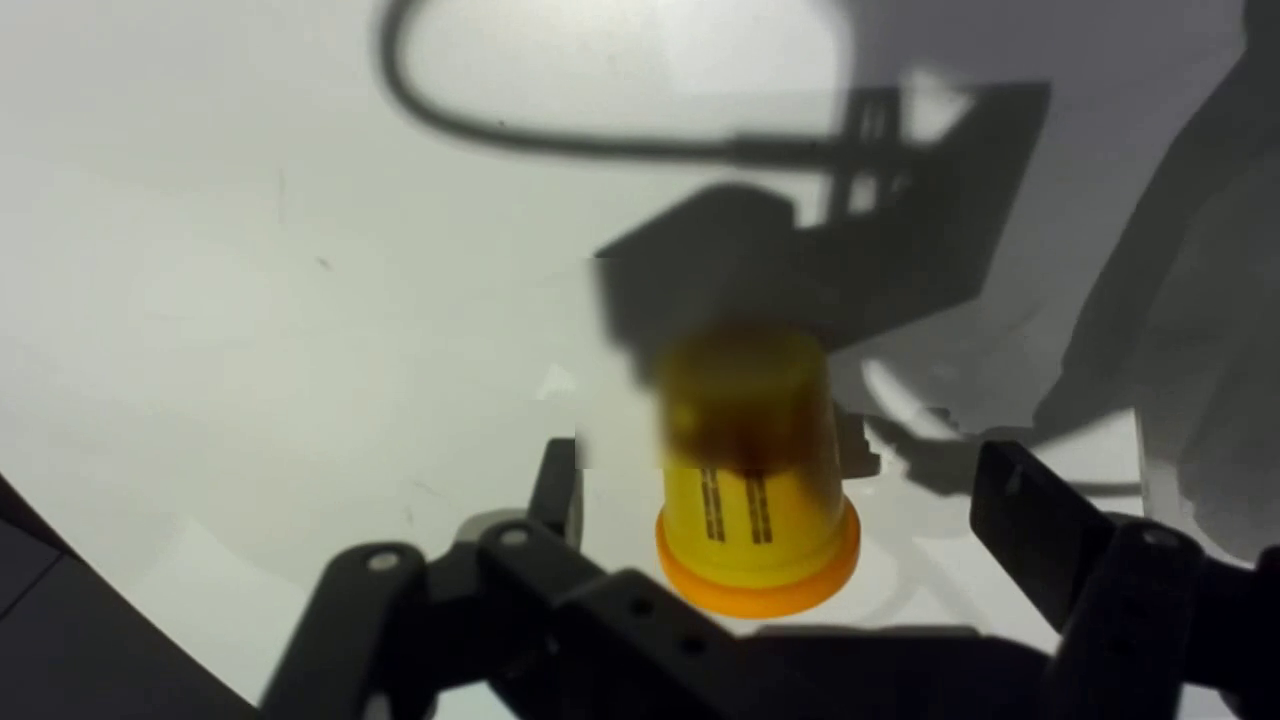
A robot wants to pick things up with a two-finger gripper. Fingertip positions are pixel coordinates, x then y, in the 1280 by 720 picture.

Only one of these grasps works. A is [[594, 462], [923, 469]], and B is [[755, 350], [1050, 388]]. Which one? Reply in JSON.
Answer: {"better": "A", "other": "finger_hits_object"}

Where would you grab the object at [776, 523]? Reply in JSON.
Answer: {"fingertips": [[624, 435], [893, 456]]}

